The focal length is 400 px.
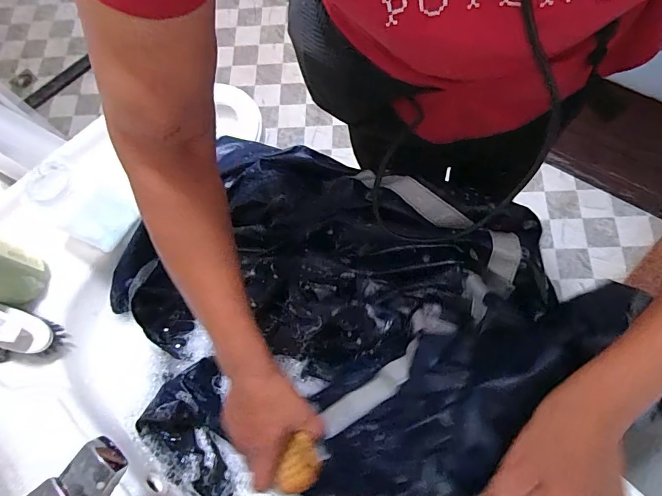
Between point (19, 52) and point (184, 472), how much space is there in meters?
2.318

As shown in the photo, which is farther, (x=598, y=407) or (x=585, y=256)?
(x=585, y=256)

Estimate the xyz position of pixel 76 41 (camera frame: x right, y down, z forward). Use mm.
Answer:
(-1141, -925, 1978)

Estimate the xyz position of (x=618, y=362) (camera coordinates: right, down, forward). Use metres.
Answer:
(0.193, 0.078, 0.251)

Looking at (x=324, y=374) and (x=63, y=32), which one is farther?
(x=63, y=32)

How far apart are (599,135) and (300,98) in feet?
3.941

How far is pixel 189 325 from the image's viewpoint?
0.579 meters

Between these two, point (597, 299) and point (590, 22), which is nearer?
point (590, 22)

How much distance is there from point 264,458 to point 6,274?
0.364 metres

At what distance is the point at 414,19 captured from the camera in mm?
249

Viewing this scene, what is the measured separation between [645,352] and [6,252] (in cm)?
62.2

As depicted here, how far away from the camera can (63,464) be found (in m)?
0.476

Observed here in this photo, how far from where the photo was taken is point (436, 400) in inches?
13.78

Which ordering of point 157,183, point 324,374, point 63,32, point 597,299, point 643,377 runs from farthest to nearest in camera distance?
point 63,32 > point 324,374 > point 597,299 > point 157,183 > point 643,377

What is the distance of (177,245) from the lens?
35.9 cm

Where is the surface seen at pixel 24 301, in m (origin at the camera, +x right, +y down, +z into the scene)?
(-0.377, 0.069, 0.529)

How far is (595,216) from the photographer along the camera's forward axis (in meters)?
1.314

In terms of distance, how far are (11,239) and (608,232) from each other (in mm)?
1521

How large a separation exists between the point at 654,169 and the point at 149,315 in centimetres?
173.4

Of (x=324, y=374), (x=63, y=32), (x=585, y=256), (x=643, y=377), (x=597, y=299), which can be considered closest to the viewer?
(x=643, y=377)

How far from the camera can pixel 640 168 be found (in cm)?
144.7

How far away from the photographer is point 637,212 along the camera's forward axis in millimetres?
1277

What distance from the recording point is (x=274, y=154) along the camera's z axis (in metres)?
0.504
